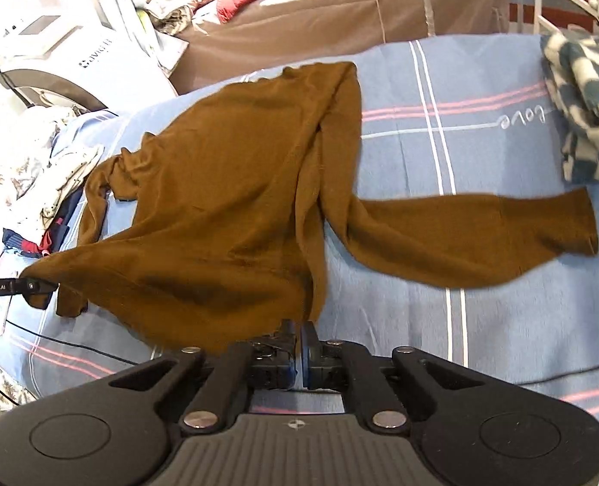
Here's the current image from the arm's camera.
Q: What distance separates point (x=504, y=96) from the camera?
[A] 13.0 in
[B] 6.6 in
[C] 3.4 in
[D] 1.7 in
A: A
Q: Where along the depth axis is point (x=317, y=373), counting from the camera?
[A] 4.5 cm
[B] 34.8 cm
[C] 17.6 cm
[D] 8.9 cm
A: D
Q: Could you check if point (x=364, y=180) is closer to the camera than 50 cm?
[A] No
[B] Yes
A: B
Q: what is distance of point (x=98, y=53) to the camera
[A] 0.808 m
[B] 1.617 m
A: A
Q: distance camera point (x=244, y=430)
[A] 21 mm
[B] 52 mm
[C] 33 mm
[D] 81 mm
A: B
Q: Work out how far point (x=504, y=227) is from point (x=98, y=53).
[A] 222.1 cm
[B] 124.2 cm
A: B
